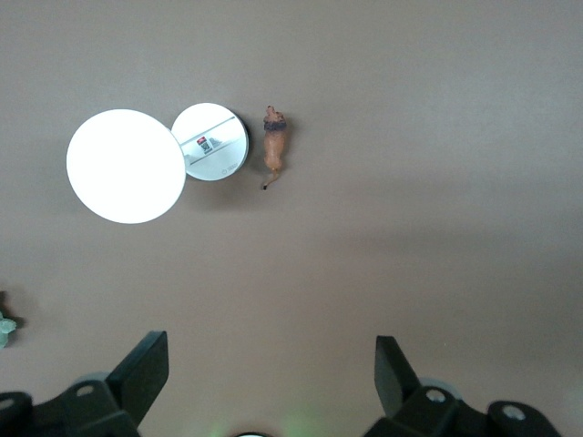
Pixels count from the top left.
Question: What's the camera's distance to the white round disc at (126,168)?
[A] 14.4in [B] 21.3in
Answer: A

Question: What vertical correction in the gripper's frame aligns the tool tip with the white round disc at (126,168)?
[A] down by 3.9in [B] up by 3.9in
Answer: B

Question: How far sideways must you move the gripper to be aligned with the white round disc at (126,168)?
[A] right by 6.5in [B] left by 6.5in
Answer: B

